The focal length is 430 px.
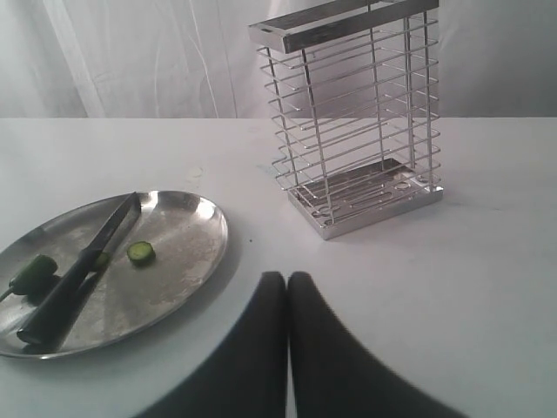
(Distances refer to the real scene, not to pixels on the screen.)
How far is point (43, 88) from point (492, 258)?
1.080 metres

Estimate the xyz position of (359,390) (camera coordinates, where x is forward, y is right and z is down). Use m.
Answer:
(0.061, 0.011, 0.028)

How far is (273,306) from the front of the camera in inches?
3.60

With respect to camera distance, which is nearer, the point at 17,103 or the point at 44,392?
the point at 44,392

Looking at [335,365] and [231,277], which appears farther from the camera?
[231,277]

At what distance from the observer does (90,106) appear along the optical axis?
1.061m

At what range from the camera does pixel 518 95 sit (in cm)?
71.3

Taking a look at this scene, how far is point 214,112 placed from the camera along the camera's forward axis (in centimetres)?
94.6

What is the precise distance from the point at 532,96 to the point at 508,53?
84 mm

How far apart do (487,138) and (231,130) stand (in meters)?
0.466

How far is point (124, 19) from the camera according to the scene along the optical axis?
2.960 ft

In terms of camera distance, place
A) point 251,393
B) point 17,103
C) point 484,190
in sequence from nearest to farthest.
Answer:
1. point 251,393
2. point 484,190
3. point 17,103

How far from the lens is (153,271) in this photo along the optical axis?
0.468 m

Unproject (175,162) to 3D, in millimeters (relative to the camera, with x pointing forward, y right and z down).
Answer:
(743, -178, -51)

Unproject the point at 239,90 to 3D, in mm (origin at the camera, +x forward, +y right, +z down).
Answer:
(894, -80, -212)

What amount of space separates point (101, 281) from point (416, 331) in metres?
0.321

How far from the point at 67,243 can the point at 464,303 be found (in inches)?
17.57

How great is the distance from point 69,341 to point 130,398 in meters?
0.095

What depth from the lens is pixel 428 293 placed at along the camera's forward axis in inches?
15.22

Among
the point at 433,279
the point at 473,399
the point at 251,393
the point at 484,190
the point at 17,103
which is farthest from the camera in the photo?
the point at 17,103

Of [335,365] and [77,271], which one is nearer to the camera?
[335,365]

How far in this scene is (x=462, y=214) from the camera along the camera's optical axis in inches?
19.44

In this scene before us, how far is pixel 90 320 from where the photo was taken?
0.409 metres
